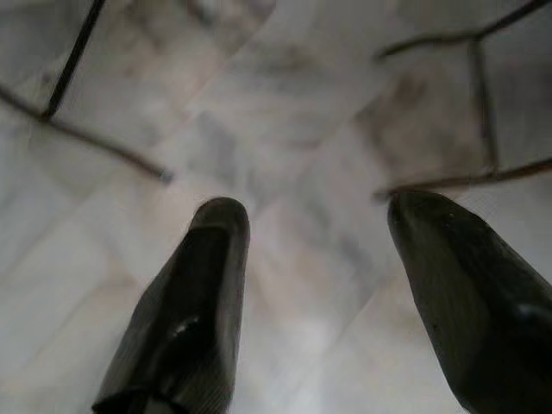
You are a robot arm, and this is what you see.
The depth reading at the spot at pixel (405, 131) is 83cm.
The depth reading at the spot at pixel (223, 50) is 84cm.
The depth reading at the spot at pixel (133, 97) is 79cm.
